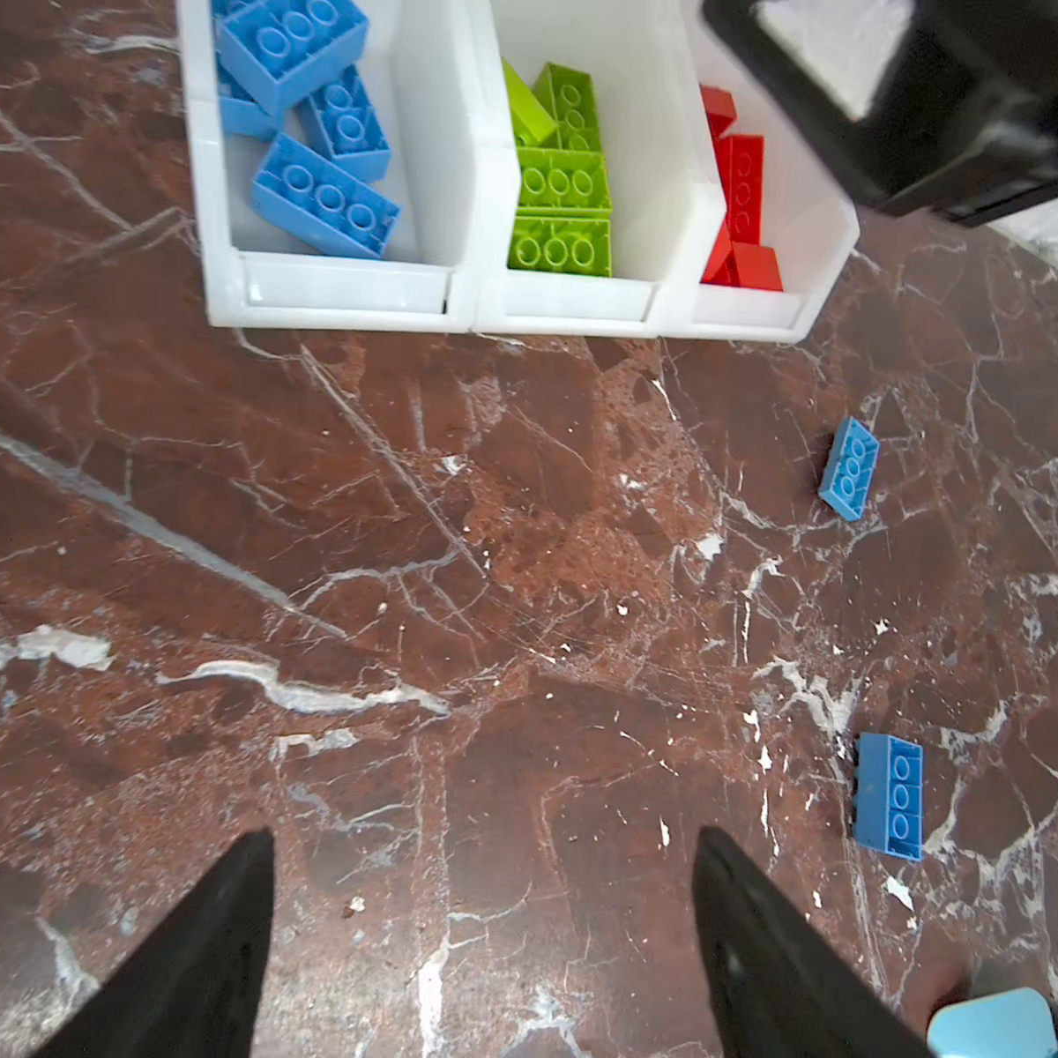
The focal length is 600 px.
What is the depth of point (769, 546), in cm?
39.0
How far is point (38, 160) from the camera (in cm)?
26.1
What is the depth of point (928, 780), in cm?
40.9
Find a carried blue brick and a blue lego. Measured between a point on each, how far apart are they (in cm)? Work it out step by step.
Carried blue brick: at (341, 122), depth ≈ 29.5 cm
Blue lego: at (312, 200), depth ≈ 28.7 cm
Gap in the image plane ≈ 4.2 cm
Depth gap = 29.5 - 28.7 = 0.8 cm
Straight-line distance = sqrt(gap in the image plane^2 + depth gap^2) = sqrt(4.2^2 + 0.8^2) = 4.3 cm
